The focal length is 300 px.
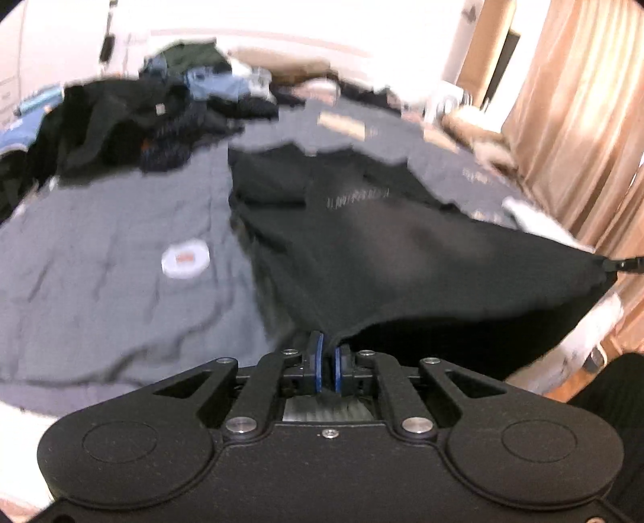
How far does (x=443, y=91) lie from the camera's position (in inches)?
71.16

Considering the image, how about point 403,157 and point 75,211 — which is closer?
point 75,211

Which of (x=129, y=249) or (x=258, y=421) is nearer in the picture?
(x=258, y=421)

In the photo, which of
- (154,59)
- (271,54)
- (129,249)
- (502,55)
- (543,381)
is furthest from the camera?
(502,55)

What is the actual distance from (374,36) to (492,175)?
1364 mm

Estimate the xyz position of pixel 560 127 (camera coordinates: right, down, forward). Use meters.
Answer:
(1.412, -0.857, 1.307)

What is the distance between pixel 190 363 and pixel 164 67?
907 mm

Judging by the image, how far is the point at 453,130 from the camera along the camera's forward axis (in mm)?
1784

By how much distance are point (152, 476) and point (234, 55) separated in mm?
1718

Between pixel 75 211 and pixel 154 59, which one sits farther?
pixel 154 59

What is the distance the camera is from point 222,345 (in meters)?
0.300

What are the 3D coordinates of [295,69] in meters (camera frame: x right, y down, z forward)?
(-0.195, -1.064, 1.372)

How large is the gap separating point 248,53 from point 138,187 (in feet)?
4.203

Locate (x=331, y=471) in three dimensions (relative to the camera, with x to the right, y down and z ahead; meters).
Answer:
(0.000, 0.038, 0.047)

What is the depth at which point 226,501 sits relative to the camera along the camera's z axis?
0.037 meters

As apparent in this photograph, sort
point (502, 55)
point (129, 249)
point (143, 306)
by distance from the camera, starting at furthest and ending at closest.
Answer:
point (502, 55) → point (129, 249) → point (143, 306)

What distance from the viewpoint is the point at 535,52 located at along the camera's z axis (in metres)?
1.228

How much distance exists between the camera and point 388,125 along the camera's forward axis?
4.088 feet

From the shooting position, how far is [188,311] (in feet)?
1.028

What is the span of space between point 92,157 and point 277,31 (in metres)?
1.624

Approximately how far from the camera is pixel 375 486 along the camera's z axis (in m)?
0.042

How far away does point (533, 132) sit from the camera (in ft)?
4.837

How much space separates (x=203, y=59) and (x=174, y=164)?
62.4 centimetres
